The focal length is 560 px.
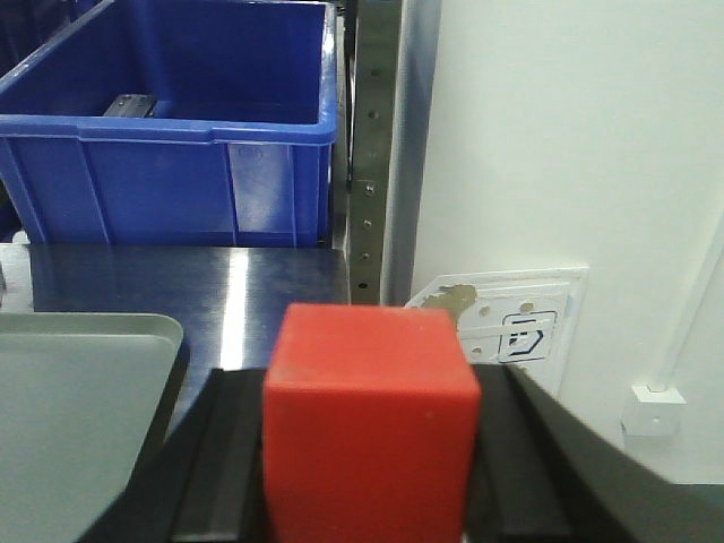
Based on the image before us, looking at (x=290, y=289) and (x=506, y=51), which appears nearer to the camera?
(x=290, y=289)

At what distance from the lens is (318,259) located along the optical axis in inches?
23.00

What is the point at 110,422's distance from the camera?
0.380m

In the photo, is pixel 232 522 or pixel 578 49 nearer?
pixel 232 522

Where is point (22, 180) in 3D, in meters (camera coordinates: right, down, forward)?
(-0.334, -0.070, 0.560)

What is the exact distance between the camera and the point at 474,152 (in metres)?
0.791

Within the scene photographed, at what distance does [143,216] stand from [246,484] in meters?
0.556

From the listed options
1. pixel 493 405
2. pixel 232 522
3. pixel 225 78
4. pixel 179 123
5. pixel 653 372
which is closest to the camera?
pixel 232 522

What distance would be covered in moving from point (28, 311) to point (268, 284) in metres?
0.206

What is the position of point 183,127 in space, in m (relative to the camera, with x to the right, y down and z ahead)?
(-0.165, -0.116, 0.525)

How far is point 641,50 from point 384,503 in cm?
78.7

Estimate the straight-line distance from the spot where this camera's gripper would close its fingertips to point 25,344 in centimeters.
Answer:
41.9

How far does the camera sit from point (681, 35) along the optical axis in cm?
72.1

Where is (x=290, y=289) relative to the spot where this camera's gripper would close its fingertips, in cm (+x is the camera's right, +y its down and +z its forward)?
(-6.9, 0.6, 41.8)

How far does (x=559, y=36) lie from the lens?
715 mm

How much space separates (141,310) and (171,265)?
3.04 inches

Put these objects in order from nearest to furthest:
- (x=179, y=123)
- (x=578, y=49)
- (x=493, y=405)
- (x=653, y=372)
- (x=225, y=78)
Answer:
(x=493, y=405) → (x=179, y=123) → (x=578, y=49) → (x=225, y=78) → (x=653, y=372)

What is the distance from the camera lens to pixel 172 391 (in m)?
0.403

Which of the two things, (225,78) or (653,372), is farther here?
(653,372)

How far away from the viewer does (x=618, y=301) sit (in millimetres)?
943

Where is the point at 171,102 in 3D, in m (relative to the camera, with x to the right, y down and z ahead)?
(-0.319, -0.251, 0.950)

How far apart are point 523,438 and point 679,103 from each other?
821 mm

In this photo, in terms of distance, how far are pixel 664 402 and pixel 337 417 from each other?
112.1 cm

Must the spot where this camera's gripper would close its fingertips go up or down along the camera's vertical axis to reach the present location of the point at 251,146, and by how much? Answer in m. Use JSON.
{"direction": "up", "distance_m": 0.132}

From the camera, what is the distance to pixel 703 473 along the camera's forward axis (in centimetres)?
116.5

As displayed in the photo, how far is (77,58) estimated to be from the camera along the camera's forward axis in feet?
2.369

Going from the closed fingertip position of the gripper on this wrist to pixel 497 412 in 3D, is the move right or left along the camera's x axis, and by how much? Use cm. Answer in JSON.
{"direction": "right", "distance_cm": 2.3}
